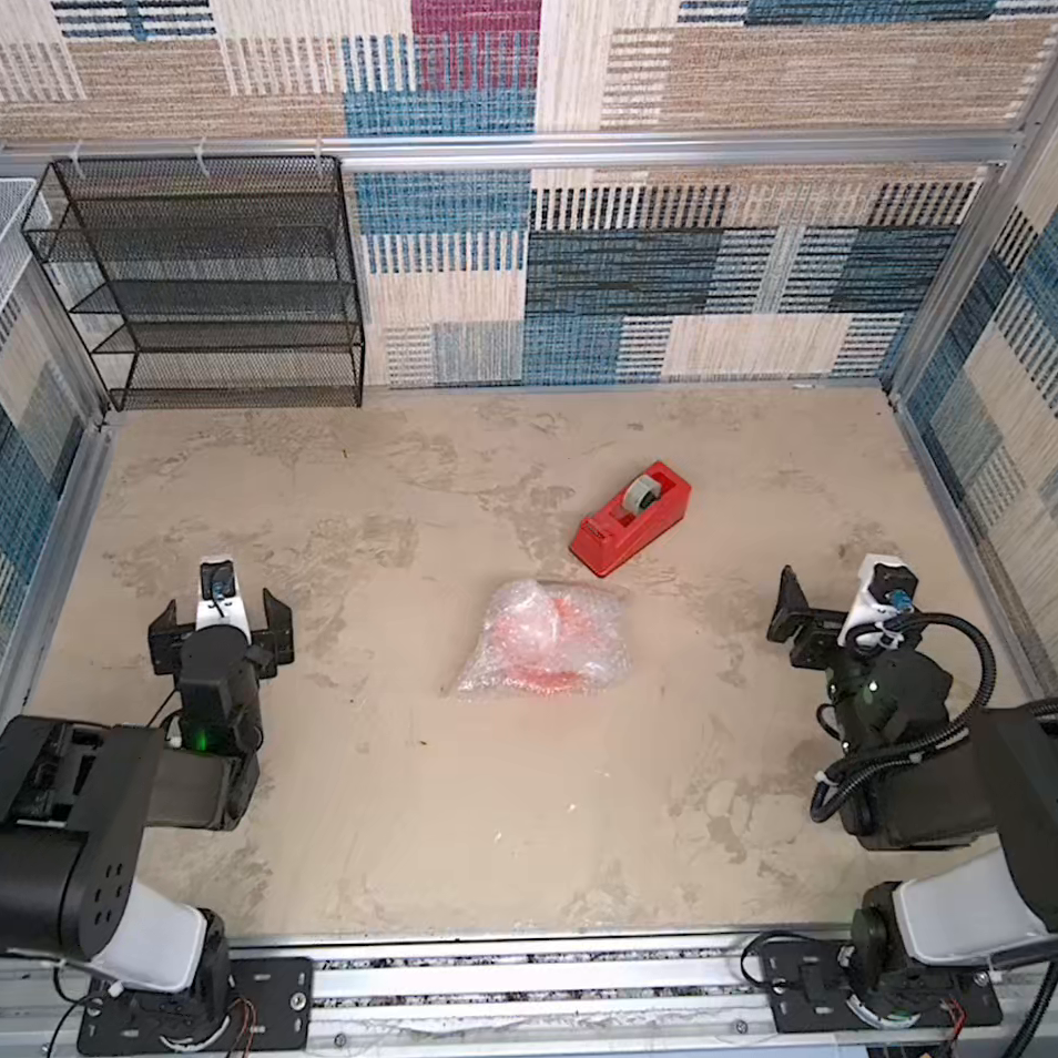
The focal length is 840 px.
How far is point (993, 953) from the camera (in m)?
0.580
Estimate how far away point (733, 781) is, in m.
0.874
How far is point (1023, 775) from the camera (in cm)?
48.4
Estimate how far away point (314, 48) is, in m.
0.878
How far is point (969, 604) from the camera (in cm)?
101.8
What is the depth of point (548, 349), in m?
1.224
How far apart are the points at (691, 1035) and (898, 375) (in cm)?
91.9
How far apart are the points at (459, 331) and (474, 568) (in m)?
0.354
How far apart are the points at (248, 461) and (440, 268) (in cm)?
37.3
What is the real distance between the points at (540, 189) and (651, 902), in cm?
79.3
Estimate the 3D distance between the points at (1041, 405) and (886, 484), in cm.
21.2
